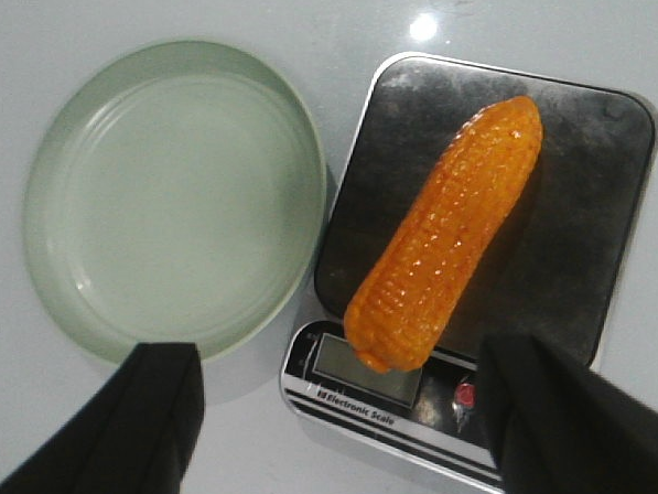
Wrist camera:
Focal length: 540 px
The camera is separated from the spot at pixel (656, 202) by 284 millimetres.
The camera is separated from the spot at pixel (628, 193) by 251 millimetres.
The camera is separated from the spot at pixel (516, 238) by 260 millimetres.
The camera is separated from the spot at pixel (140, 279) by 335 millimetres.
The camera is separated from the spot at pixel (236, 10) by 356 millimetres.
